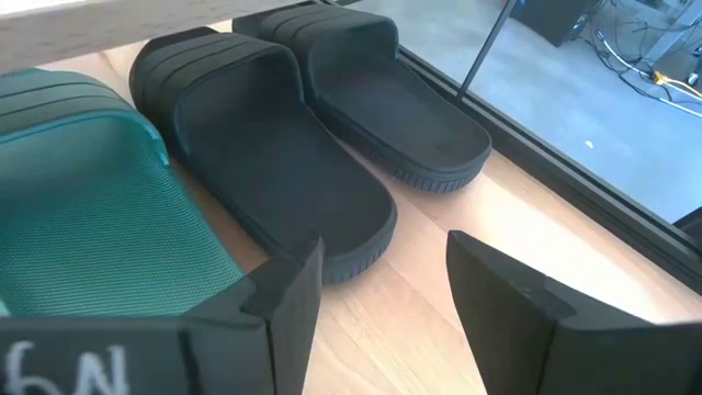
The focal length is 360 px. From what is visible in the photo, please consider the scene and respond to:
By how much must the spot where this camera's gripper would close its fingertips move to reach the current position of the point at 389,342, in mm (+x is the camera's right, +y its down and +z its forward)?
(10, 58, 81)

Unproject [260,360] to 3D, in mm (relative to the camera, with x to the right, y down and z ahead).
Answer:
(-16, 28, 63)

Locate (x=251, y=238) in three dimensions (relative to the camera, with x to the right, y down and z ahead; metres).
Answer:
(-0.058, 0.024, 0.212)

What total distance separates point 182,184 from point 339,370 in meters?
0.133

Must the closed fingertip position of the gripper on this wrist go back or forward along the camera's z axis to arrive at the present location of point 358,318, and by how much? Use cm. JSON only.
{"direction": "forward", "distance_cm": 8.6}

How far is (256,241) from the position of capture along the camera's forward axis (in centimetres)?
19.9

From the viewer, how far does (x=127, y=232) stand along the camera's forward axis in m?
0.190

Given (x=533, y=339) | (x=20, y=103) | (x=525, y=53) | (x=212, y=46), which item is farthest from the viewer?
(x=525, y=53)

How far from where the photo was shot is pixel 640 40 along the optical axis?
8.110 feet

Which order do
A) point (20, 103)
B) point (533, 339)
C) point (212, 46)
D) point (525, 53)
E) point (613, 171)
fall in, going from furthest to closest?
1. point (525, 53)
2. point (613, 171)
3. point (212, 46)
4. point (20, 103)
5. point (533, 339)

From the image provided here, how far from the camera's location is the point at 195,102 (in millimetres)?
231

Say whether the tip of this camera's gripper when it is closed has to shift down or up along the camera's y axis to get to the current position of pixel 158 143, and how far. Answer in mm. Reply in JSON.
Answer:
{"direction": "up", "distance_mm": 49}

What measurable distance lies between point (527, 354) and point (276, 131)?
0.194 meters

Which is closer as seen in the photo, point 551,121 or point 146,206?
point 146,206

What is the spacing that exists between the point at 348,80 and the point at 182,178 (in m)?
0.133

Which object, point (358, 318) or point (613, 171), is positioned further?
point (613, 171)

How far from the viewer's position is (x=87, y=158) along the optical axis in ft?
0.693

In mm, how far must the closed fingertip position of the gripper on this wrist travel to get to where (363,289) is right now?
102

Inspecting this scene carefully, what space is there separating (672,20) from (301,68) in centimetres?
313.4

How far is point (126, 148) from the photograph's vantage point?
0.215 metres

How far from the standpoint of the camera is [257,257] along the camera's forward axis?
20.7cm

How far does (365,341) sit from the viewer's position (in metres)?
0.188

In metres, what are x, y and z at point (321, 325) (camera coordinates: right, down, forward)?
(-0.015, 0.067, 0.190)

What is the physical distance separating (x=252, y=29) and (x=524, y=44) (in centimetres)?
253.1

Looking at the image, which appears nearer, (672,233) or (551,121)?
(672,233)

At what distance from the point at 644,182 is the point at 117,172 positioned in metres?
2.126

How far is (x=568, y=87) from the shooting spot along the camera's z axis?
2.102 meters
